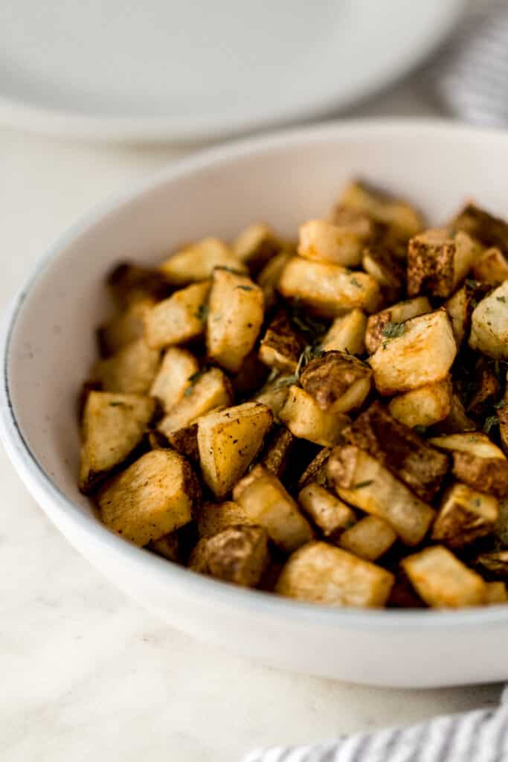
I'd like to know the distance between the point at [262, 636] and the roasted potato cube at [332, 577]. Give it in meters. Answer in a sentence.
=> Measured point to point, the point at [262, 636] and the roasted potato cube at [332, 577] are 0.025 m apart.
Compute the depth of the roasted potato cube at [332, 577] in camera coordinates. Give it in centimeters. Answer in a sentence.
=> In camera coordinates, the roasted potato cube at [332, 577] has a depth of 36.1 cm.
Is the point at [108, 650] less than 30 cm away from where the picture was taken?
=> no
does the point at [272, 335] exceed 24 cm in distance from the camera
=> yes
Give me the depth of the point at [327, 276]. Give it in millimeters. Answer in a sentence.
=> Relative to the camera, the point at [327, 276] sits at a depth of 445 mm.
